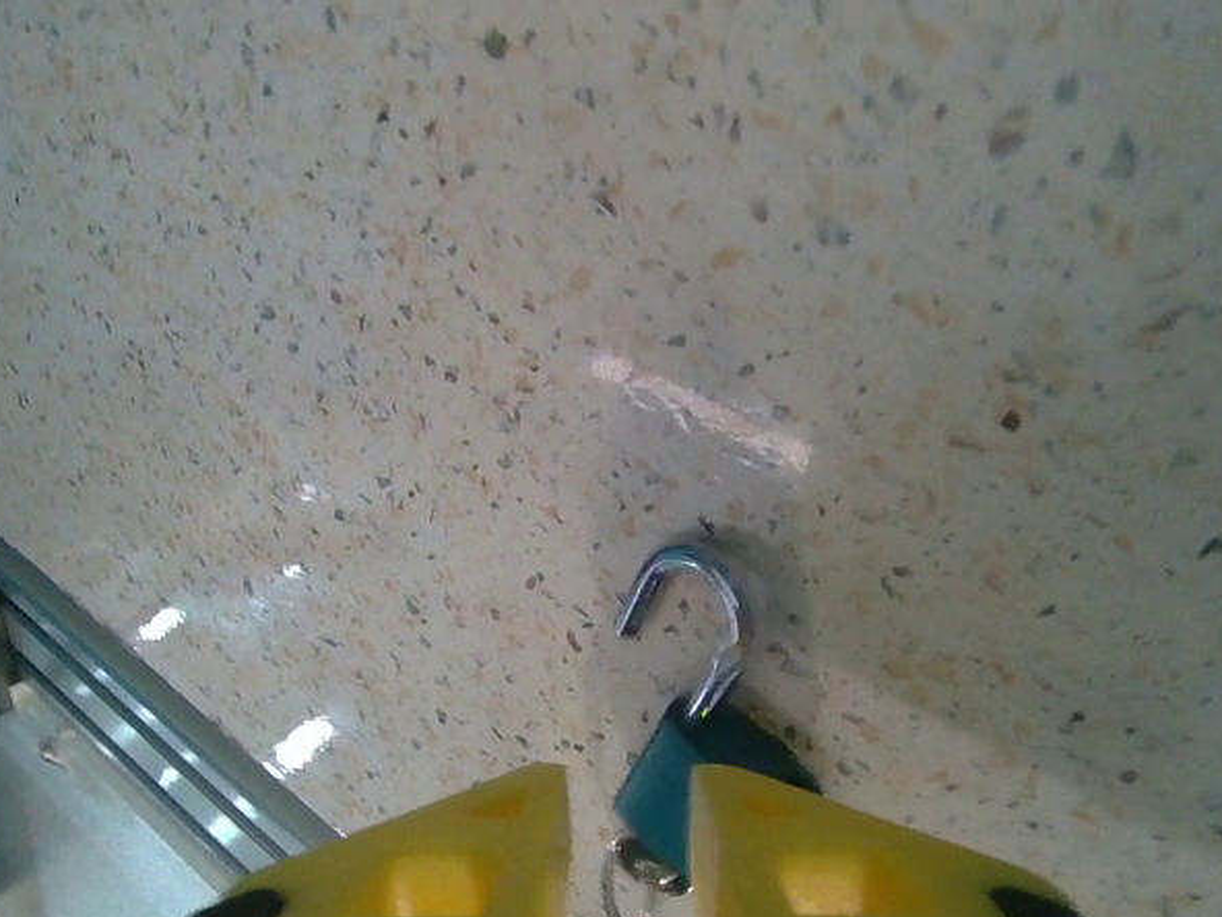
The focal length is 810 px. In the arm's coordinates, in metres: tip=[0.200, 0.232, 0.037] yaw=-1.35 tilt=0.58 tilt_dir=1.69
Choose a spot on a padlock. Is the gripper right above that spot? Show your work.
Padlock: at (667, 767)
Spot straight below the gripper: (738, 679)
Gap right in the image ≈ -0.006 m
Gap up in the image ≈ -0.014 m
Image right, in the arm's axes = (cos(yaw), sin(yaw)) = (cos(-1.35), sin(-1.35)) = (0.219, -0.976)
Image up, in the arm's axes = (-sin(yaw), cos(yaw)) = (0.976, 0.219)
Move = gap right · image right + gap up · image up = -0.006 · (0.219, -0.976) + (-0.014) · (0.976, 0.219) = (-0.015, 0.003) m
Target = tip + move = (0.200, 0.232) + (-0.015, 0.003) = (0.185, 0.235) m
Distance to move = √((-0.015)² + 0.003²) = 0.015 m
Lined up (within 0.02 m)? 0.015 < 0.02, so yes
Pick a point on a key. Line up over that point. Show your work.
Key: at (655, 870)
Spot straight below the gripper: (738, 679)
Gap right in the image ≈ -0.010 m
Gap up in the image ≈ -0.038 m
Image right, in the arm's axes = (cos(yaw), sin(yaw)) = (cos(-1.35), sin(-1.35)) = (0.219, -0.976)
Image up, in the arm's axes = (-sin(yaw), cos(yaw)) = (0.976, 0.219)
Move = gap right · image right + gap up · image up = -0.010 · (0.219, -0.976) + (-0.038) · (0.976, 0.219) = (-0.039, 0.001) m
Target = tip + move = (0.200, 0.232) + (-0.039, 0.001) = (0.161, 0.233) m
Distance to move = √((-0.039)² + 0.001²) = 0.039 m
Lined up to begin with (within 0.02 m)? 0.039 ≥ 0.02, so no
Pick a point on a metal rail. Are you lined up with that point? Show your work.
Metal rail: at (100, 682)
Spot straight below the gripper: (738, 679)
Gap right in the image ≈ -0.236 m
Gap up in the image ≈ -0.094 m
Image right, in the arm's axes = (cos(yaw), sin(yaw)) = (cos(-1.35), sin(-1.35)) = (0.219, -0.976)
Image up, in the arm's axes = (-sin(yaw), cos(yaw)) = (0.976, 0.219)
Move = gap right · image right + gap up · image up = -0.236 · (0.219, -0.976) + (-0.094) · (0.976, 0.219) = (-0.143, 0.210) m
Target = tip + move = (0.200, 0.232) + (-0.143, 0.210) = (0.057, 0.442) m
Distance to move = √((-0.143)² + 0.210²) = 0.254 m
Lined up (within 0.02 m)? 0.254 ≥ 0.02, so no
